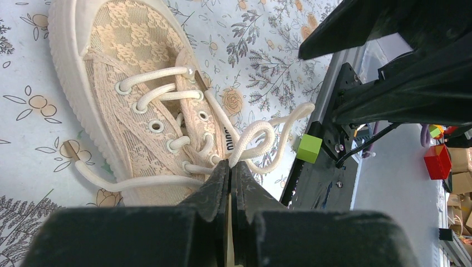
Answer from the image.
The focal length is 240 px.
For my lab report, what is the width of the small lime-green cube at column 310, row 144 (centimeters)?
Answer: About 2.6 cm.
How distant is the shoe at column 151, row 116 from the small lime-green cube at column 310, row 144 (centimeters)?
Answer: About 22.1 cm.
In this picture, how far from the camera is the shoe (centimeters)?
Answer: About 14.7 cm.
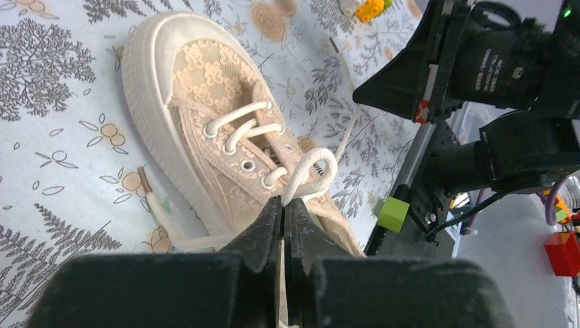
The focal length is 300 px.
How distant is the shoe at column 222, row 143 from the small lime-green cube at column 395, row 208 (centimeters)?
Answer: About 22.0 cm.
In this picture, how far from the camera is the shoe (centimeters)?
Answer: About 17.6 cm.
